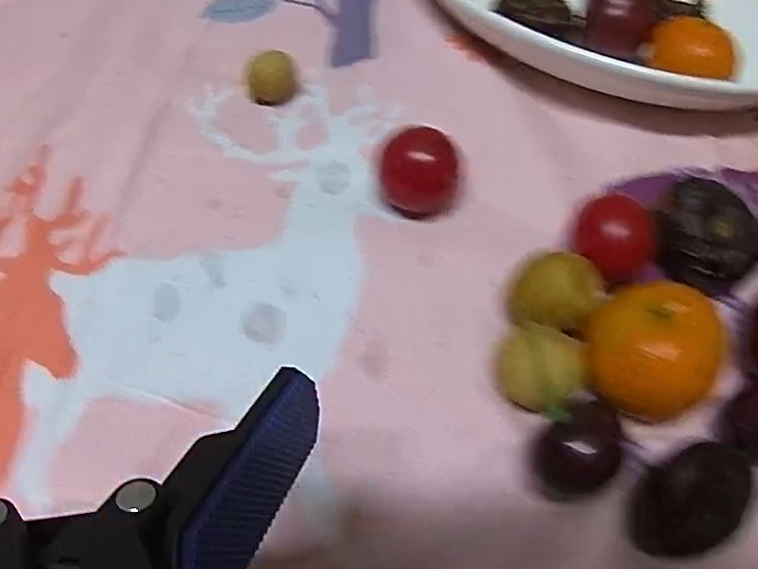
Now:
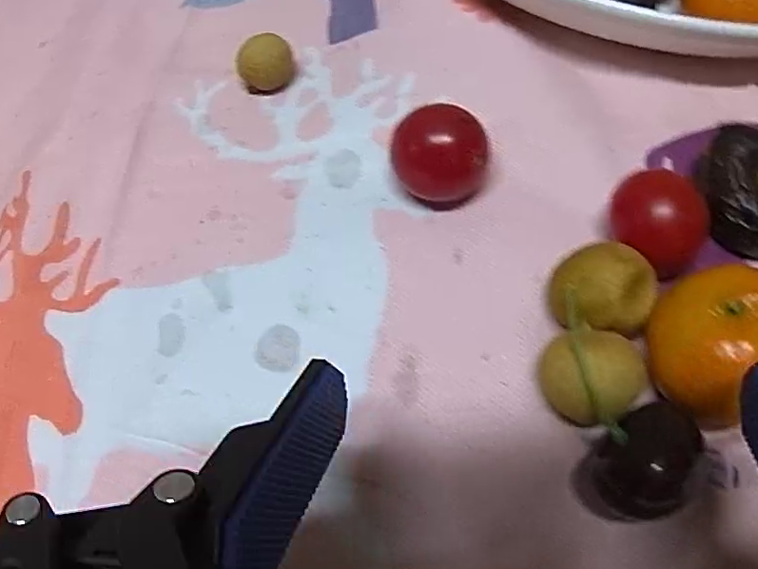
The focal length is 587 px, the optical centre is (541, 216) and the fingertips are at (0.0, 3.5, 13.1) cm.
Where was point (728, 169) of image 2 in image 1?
[682, 218]
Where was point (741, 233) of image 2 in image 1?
[688, 264]
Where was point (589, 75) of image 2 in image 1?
[559, 115]
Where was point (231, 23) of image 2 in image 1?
[242, 37]
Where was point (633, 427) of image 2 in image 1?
[577, 416]
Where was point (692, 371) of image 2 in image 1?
[623, 367]
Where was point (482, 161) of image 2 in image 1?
[456, 180]
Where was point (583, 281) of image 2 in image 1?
[536, 285]
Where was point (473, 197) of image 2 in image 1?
[445, 211]
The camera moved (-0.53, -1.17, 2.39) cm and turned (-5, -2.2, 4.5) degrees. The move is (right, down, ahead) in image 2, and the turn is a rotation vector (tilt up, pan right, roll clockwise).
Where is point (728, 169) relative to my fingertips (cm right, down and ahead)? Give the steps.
Match in image 1: (682, 218)
Lens distortion: too large to triangulate
Depth by eye ≈ 17.6 cm
Right of the camera ≈ 5.8 cm
Down from the camera ≈ -1.5 cm
From the fingertips = (right, down, depth) − fingertips = (5.8, -1.5, 17.6) − (0.0, 3.5, 13.1) = (5.8, -5.0, 4.5) cm
Is that point where the fingertips would close? no
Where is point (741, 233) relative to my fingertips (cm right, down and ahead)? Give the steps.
Match in image 1: (688, 264)
Lens distortion: too large to triangulate
Depth by eye ≈ 17.4 cm
Right of the camera ≈ 6.2 cm
Down from the camera ≈ 0.5 cm
From the fingertips = (right, down, depth) − fingertips = (6.2, 0.5, 17.4) − (0.0, 3.5, 13.1) = (6.2, -3.0, 4.3) cm
Is that point where the fingertips would close? no
